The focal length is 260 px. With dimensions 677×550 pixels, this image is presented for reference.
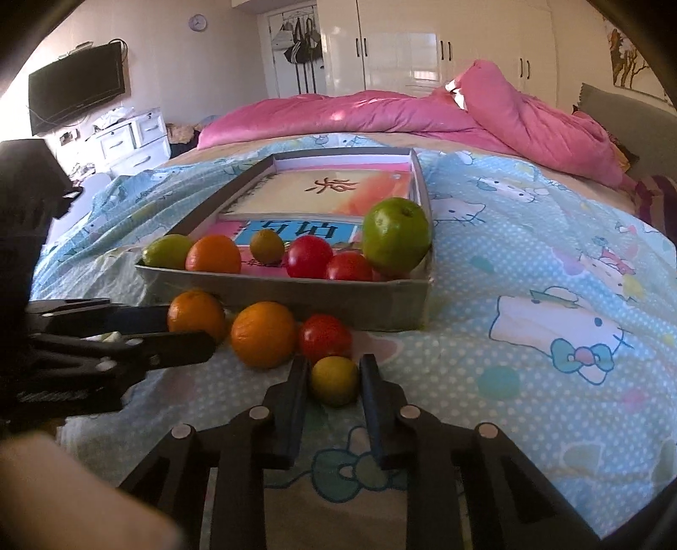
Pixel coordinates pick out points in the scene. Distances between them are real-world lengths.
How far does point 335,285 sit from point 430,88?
2.712 meters

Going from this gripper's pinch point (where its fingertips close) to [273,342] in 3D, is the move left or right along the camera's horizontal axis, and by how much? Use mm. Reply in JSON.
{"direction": "left", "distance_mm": 32}

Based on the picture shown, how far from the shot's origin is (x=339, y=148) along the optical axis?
0.349 metres

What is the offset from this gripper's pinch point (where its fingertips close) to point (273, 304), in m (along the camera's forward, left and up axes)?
(0.009, 0.035, 0.032)

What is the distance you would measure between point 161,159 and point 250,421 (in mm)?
1895

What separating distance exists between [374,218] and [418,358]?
3.15 inches

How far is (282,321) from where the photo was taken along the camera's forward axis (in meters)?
0.131

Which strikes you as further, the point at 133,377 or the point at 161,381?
the point at 161,381

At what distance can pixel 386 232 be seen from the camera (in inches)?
5.38

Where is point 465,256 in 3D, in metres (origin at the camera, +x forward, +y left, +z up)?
(0.187, -0.103, 0.031)

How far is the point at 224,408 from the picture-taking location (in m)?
0.110

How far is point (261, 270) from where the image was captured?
0.622ft

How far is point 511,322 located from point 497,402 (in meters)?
0.053

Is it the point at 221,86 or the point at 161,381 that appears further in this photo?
the point at 221,86

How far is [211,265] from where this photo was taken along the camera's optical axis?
158mm

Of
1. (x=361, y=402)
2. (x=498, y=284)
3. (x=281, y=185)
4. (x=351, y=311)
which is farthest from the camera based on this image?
(x=281, y=185)

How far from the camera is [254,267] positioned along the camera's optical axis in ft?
0.639

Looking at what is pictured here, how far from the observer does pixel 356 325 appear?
0.145m

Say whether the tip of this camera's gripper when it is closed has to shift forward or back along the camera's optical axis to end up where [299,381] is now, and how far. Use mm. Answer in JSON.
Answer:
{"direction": "back", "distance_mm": 31}

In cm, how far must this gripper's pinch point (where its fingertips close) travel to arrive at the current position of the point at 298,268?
6.6

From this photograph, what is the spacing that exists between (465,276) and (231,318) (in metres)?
0.164

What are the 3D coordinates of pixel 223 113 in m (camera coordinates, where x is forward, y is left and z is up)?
(1.993, 1.157, 1.881)

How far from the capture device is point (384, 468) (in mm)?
67

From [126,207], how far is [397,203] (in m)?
0.531

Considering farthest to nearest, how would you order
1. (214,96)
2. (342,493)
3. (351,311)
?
1. (214,96)
2. (351,311)
3. (342,493)

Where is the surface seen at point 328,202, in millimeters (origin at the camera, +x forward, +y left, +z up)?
(243, 7, 91)

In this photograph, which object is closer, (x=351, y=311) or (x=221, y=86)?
(x=351, y=311)
